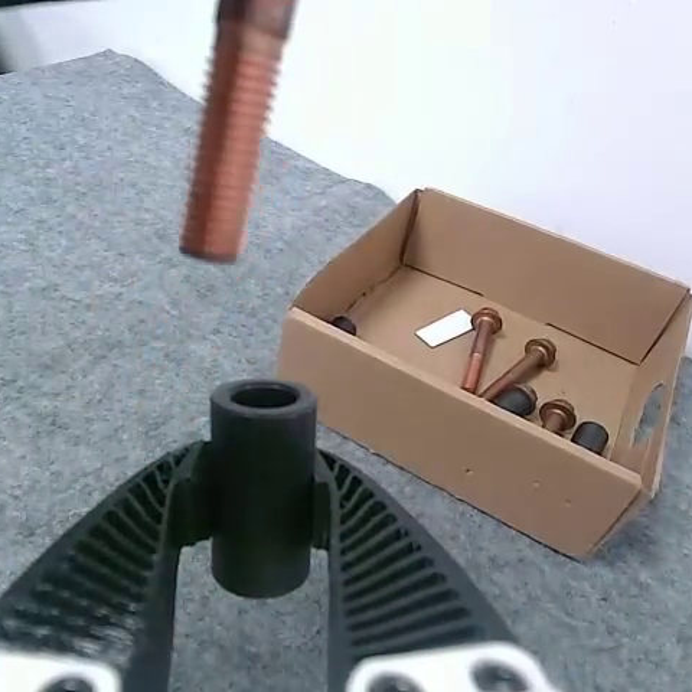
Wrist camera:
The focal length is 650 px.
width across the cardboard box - 199 mm
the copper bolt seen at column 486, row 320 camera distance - 437 mm
